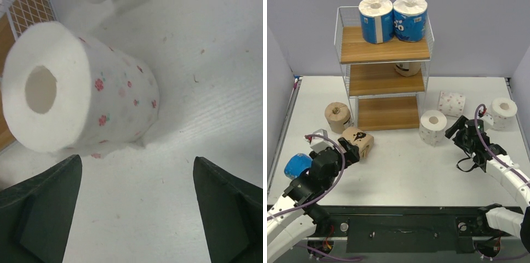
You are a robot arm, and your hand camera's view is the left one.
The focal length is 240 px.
The width across the white flowered roll at <75, 93> works out to 8.9 centimeters.
The span of the white flowered roll at <75, 93> along its longest direction is 14.9 centimeters.
The distance between the camera and the white flowered roll at <75, 93> comes out to 17.7 centimeters.
